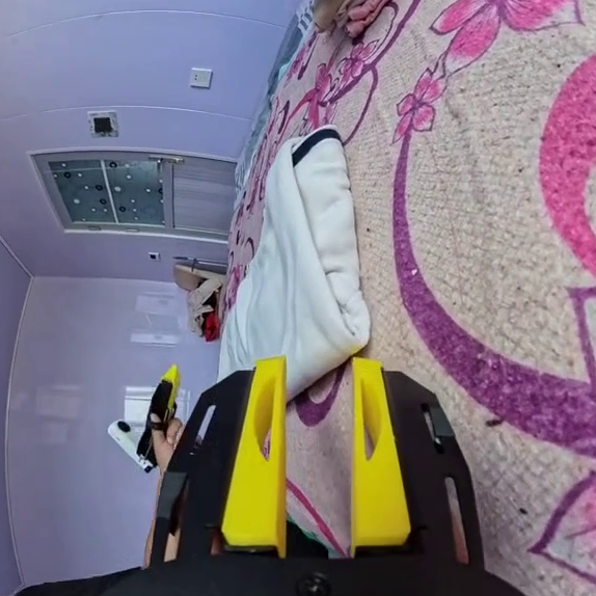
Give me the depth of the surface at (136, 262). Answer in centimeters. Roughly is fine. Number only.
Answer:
237
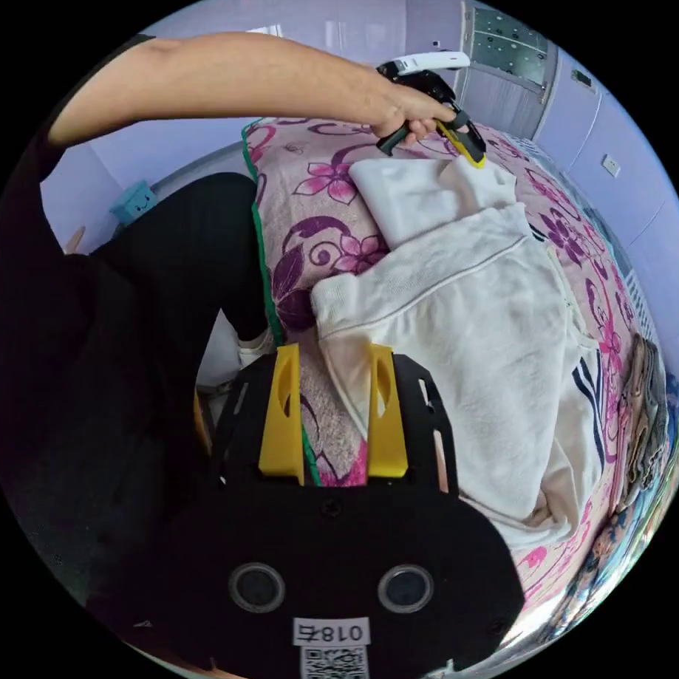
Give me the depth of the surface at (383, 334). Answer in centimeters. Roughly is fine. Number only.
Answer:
14
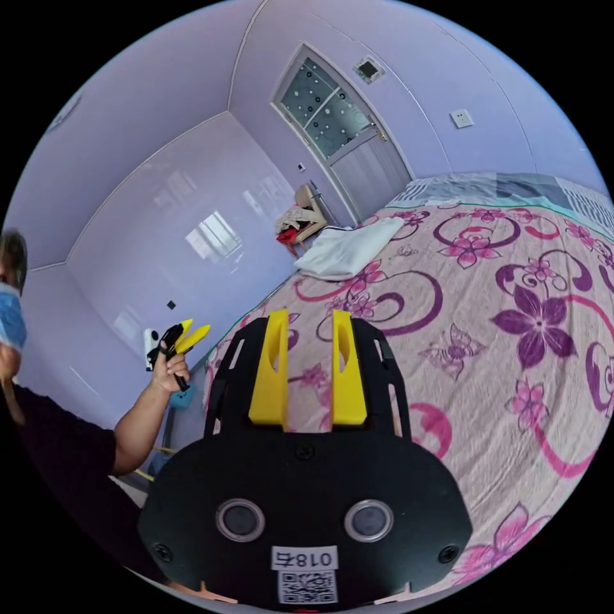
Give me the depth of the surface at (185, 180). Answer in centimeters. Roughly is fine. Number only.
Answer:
143
